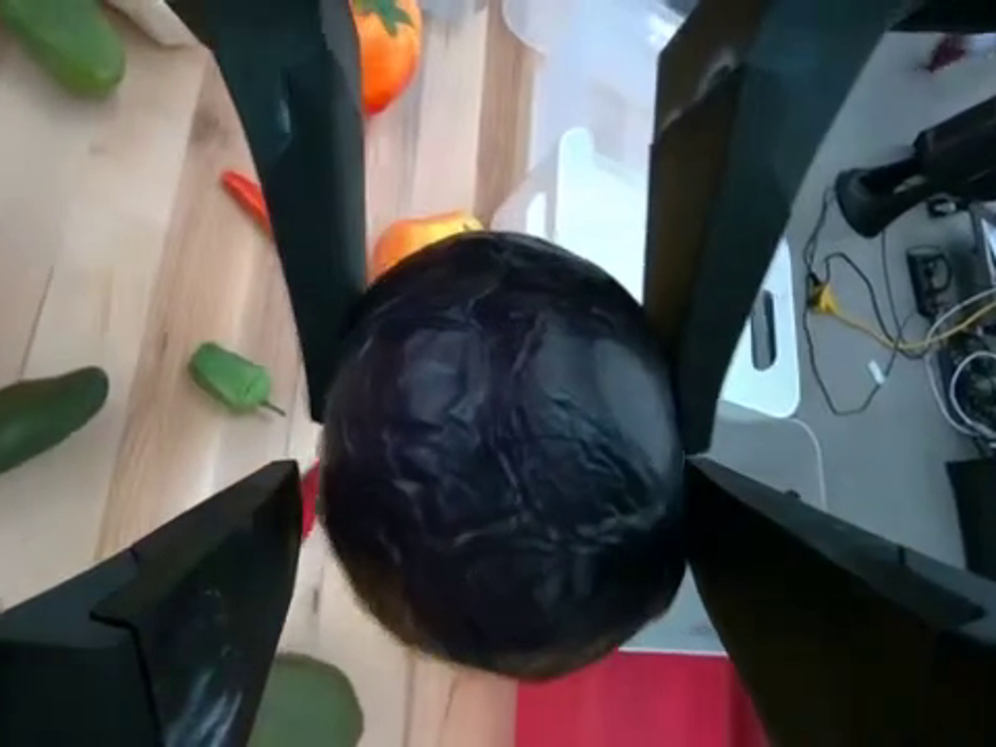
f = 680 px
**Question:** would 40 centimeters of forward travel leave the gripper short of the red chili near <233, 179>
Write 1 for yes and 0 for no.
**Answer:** 0

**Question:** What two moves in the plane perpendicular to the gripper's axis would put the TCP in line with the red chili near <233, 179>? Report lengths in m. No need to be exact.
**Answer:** left 0.11 meters and up 0.03 meters

